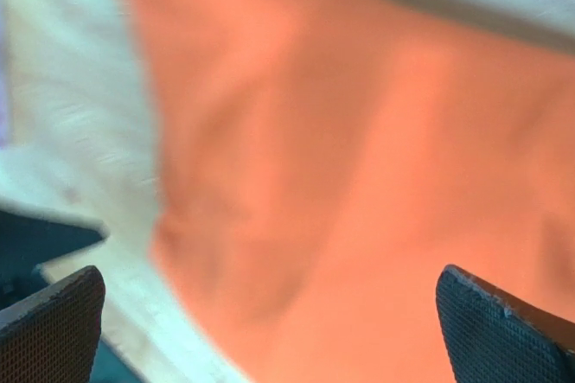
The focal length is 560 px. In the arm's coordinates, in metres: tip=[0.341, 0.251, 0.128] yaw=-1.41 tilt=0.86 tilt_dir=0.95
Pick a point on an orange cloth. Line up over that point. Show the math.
Orange cloth: pixel (396, 144)
Going straight down, the gripper lands at: (410, 200)
Gap right in the picture ≈ -0.004 m
Gap up in the picture ≈ 0.021 m
Picture right, in the arm's axes = (cos(yaw), sin(yaw)) = (cos(-1.41), sin(-1.41)) = (0.160, -0.987)
Picture up, in the arm's axes = (-sin(yaw), cos(yaw)) = (0.987, 0.160)
Move = gap right × picture right + gap up × picture up = -0.004 × (0.160, -0.987) + 0.021 × (0.987, 0.160) = (0.020, 0.007) m
New position = tip + move = (0.341, 0.251) + (0.020, 0.007) = (0.361, 0.258) m
Length of the move = √(0.020² + 0.007²) = 0.021 m
Lined up before moving (within 0.02 m)? 0.021 ≥ 0.02, so no
